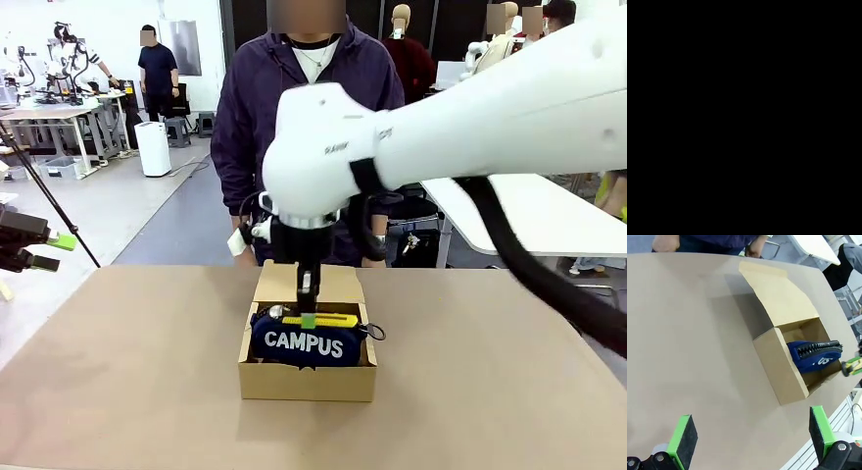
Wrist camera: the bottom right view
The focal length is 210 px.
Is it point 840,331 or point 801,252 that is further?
point 801,252

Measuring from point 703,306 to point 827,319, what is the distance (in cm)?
58.6

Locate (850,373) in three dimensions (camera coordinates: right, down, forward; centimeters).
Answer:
(25.3, 5.0, 45.8)

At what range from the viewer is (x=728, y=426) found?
0.42m

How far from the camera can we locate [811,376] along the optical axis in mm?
638

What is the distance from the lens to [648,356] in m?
0.37

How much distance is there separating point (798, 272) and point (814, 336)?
13.83 inches

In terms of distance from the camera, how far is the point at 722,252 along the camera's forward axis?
68.7 centimetres

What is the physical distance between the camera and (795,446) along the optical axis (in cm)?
50.1

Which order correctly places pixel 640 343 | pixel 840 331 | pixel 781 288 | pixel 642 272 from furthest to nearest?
pixel 840 331 → pixel 781 288 → pixel 642 272 → pixel 640 343

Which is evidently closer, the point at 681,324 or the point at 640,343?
the point at 640,343

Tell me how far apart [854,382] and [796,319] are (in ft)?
1.58

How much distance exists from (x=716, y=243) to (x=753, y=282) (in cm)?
21.8

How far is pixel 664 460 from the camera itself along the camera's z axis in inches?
3.97

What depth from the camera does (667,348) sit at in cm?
39.7

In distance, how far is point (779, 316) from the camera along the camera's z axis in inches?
19.93

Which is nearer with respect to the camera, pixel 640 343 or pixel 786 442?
pixel 640 343

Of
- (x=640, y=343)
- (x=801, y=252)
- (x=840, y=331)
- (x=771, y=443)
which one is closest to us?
(x=640, y=343)

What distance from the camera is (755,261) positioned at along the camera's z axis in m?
0.69

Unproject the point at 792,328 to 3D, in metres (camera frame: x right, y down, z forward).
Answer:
(0.147, -0.074, 0.626)

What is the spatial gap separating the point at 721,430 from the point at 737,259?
20.02 inches

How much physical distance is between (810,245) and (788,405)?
105.0 centimetres

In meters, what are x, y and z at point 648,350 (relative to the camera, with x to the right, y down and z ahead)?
(-0.182, -0.003, 0.371)
